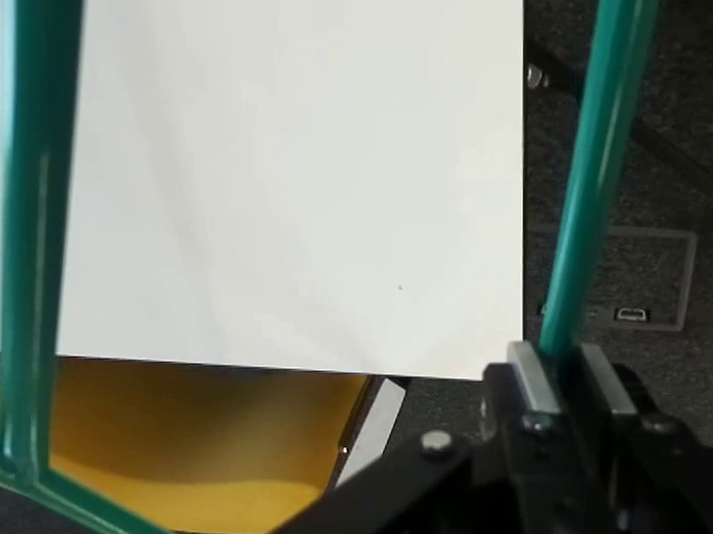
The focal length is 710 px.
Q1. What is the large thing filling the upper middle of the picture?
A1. A plain white flat panel or board

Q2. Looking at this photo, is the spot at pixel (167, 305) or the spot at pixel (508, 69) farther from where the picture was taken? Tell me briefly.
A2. The spot at pixel (167, 305), it's more distant.

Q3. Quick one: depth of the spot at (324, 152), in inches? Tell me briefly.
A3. About 22.8 in.

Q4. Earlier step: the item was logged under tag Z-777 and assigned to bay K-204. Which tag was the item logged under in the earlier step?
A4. Tag Z-777

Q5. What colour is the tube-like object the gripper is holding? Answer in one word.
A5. Green

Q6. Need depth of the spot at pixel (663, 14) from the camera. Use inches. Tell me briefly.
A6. Approximately 44.2 in.

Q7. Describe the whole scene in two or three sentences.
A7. A black gripper at the lower right is closed on a shiny green bar, and more of the green frame runs down the left side. Behind it is a large, plain white surface, with a yellow-orange area below it. The floor or background on the right is dark and speckled.

